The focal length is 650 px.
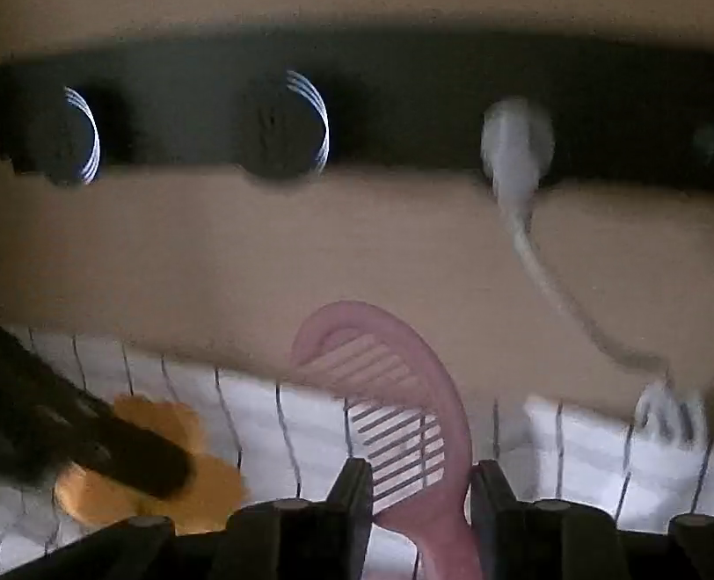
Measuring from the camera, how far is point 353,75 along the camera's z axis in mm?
337

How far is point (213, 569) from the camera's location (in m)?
0.07

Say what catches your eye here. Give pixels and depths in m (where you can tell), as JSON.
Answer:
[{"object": "orange flower", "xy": [200, 493]}, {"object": "pink comb", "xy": [402, 379]}, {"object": "white cable", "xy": [542, 273]}, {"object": "black wall rack", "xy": [393, 97], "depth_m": 0.337}, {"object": "coil", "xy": [670, 414], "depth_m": 0.329}]

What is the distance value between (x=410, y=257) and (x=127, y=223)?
195mm

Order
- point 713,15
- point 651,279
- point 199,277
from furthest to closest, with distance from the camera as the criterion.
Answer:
point 199,277 > point 651,279 > point 713,15

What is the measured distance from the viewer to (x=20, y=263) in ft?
1.53

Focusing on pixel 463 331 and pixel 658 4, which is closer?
pixel 658 4

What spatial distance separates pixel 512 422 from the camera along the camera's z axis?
395 millimetres

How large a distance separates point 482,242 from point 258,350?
0.17 metres

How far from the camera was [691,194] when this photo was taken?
1.071ft

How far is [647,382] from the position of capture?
1.196 ft

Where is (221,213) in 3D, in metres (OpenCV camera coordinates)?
(-0.086, -0.049, 0.404)

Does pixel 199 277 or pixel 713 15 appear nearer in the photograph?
pixel 713 15

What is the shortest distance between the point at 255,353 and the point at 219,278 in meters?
0.06

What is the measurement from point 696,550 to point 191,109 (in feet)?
1.17

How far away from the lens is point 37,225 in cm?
44.8

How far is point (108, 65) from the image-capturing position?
368 millimetres

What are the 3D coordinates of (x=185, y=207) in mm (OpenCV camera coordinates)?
(-110, -53, 410)
